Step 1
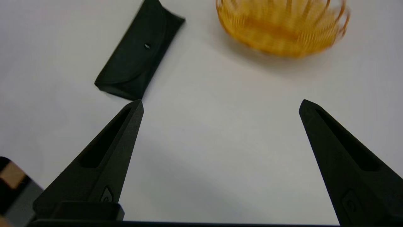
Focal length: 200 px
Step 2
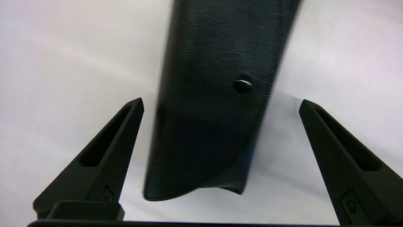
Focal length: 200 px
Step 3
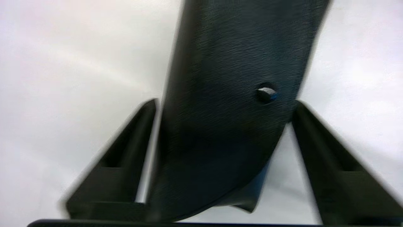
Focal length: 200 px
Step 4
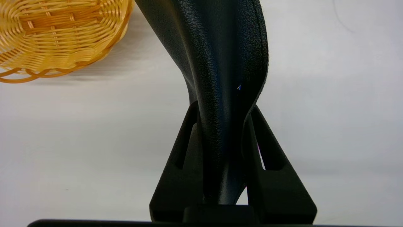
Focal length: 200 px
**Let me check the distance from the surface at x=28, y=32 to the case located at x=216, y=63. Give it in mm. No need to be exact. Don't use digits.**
two hundred twenty-six millimetres

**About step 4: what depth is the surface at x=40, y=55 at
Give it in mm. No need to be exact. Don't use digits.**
two hundred six millimetres

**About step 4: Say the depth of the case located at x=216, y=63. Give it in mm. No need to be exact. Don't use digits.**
ninety millimetres

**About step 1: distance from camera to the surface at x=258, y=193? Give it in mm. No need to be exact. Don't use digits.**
two hundred seventy-three millimetres

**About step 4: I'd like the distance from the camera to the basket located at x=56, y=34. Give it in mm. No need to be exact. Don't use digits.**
two hundred seven millimetres

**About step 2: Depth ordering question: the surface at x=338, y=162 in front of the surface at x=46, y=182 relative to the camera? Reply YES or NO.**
YES

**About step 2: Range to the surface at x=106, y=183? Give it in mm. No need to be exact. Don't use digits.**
eighty millimetres

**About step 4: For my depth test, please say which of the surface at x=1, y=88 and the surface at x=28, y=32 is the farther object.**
the surface at x=1, y=88

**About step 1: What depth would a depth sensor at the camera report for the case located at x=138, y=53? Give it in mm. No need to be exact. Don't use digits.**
three hundred seventeen millimetres

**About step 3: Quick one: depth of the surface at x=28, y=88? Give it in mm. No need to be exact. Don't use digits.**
one hundred sixty-nine millimetres

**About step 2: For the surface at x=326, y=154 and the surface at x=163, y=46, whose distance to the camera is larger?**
the surface at x=163, y=46

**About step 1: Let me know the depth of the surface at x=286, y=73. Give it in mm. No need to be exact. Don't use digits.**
three hundred eighteen millimetres

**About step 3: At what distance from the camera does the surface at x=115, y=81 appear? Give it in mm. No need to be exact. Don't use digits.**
one hundred fifty-six millimetres

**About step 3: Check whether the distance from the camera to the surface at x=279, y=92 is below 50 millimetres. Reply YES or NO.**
NO

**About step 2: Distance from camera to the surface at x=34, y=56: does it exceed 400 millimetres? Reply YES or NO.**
NO

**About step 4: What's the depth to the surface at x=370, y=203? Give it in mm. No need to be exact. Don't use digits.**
two hundred sixty-six millimetres

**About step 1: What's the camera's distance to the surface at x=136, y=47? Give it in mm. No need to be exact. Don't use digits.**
three hundred twenty millimetres

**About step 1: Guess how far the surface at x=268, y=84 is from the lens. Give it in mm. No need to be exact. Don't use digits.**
three hundred fifteen millimetres

